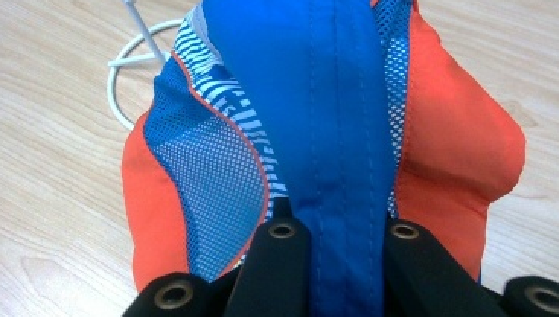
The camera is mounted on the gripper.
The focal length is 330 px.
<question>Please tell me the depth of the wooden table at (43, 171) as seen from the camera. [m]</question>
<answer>0.285 m</answer>
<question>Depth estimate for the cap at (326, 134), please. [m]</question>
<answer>0.085 m</answer>
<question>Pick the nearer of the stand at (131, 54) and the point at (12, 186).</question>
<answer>the point at (12, 186)</answer>
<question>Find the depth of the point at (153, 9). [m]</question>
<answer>0.356 m</answer>
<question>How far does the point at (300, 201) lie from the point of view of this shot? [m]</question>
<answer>0.083 m</answer>
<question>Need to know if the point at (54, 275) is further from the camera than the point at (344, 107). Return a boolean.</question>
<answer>true</answer>
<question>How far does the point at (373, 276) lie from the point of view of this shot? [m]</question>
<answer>0.072 m</answer>
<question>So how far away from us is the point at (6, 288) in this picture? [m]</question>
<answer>0.246 m</answer>
